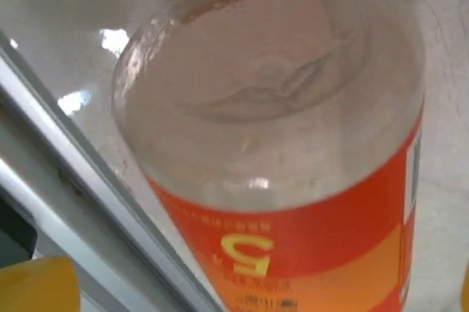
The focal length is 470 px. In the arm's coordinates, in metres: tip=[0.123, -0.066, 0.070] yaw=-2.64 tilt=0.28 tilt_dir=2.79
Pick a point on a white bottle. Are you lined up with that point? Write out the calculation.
White bottle: at (313, 160)
Spot straight below the gripper: (269, 280)
Error right in the picture ≈ 0.006 m
Error up in the picture ≈ 0.034 m
Picture right, in the arm's axes = (cos(yaw), sin(yaw)) = (cos(-2.64), sin(-2.64)) = (-0.877, -0.481)
Picture up, in the arm's axes = (-sin(yaw), cos(yaw)) = (0.481, -0.877)
Move = error right · picture right + error up · picture up = 0.006 · (-0.877, -0.481) + 0.034 · (0.481, -0.877) = (0.011, -0.033) m
Goal = tip + move = (0.123, -0.066) + (0.011, -0.033) = (0.134, -0.099) m
Distance to move = √(0.011² + (-0.033)²) = 0.035 m
Lined up (within 0.02 m)? 0.035 ≥ 0.02, so no
